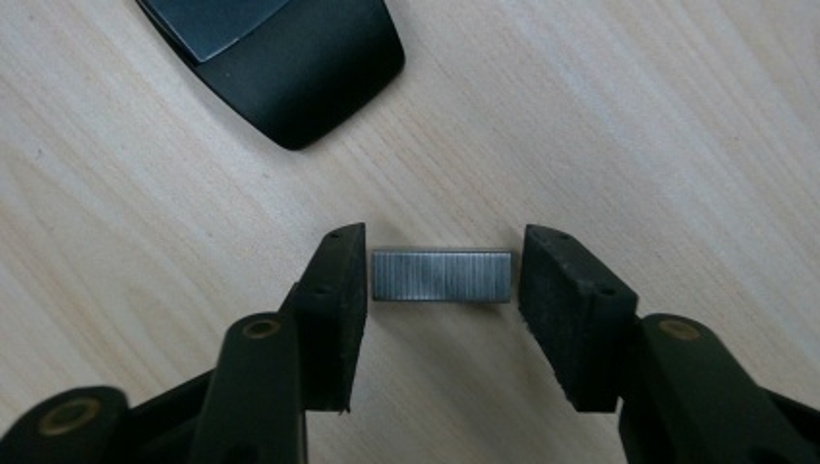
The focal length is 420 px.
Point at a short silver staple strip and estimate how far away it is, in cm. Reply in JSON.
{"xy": [465, 275], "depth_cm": 9.1}
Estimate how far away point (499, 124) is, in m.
0.110
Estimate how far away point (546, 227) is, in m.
0.111
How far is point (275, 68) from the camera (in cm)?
9.6
